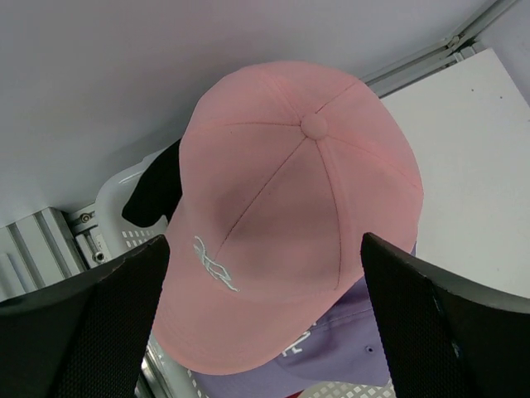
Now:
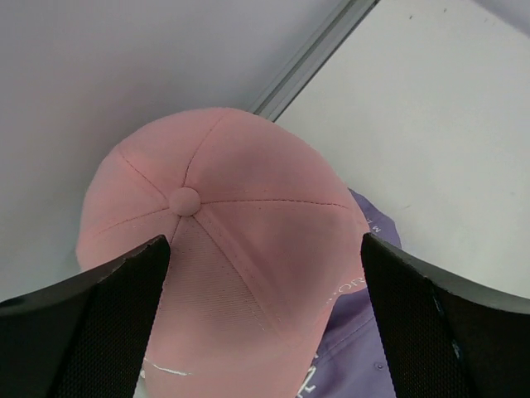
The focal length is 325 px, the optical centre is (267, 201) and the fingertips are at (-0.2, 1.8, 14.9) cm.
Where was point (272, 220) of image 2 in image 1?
[374, 173]
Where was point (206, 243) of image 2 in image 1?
[319, 165]
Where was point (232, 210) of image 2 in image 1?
[347, 151]
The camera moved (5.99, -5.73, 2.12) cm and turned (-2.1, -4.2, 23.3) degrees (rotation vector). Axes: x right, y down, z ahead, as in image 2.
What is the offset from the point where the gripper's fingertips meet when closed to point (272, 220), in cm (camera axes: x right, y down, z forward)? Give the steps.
In image 1: (374, 173)
Lens distortion: small
Without the rotation = (374, 173) rotated by (2.1, 4.2, -23.3) degrees = (378, 114)
Shift in x = 378 - 272 = 106 px
Pixels from centre = 378 - 267 = 111 px
Depth = (focal length × move right - pixels from centre × move ahead) / shift = (325 × 5.99 - 111 × 2.12) / 106 = (1946.75 - 235.32) / 106 = 1711.43 / 106 = 16.1 cm
Right of the camera = (x - centre x) × depth / focal length = (272 - 267) × 16.1 / 325 = 0.2 cm
Down from the camera = (y - centre y) × depth / focal length = (220 - 201) × 16.1 / 325 = 0.9 cm
From the fingertips = (right, down, depth) - fingertips = (0.2, 0.9, 16.1) - (-0.2, 1.8, 14.9) = (0.4, -0.9, 1.2) cm
Between the fingers? maybe
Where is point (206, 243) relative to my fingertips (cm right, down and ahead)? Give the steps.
In image 1: (319, 165)
Lens distortion: small
Without the rotation = (319, 165) rotated by (2.1, 4.2, -23.3) degrees = (322, 130)
Shift in x = 322 - 206 = 116 px
Pixels from centre = 322 - 267 = 55 px
Depth = (focal length × move right - pixels from centre × move ahead) / shift = (325 × 5.99 - 55 × 2.12) / 116 = (1946.75 - 116.6) / 116 = 1830.15 / 116 = 15.8 cm
Right of the camera = (x - centre x) × depth / focal length = (206 - 267) × 15.8 / 325 = -3.0 cm
Down from the camera = (y - centre y) × depth / focal length = (243 - 201) × 15.8 / 325 = 2.0 cm
From the fingertips = (right, down, depth) - fingertips = (-3.0, 2.0, 15.8) - (-0.2, 1.8, 14.9) = (-2.8, 0.2, 0.9) cm
Between the fingers? maybe
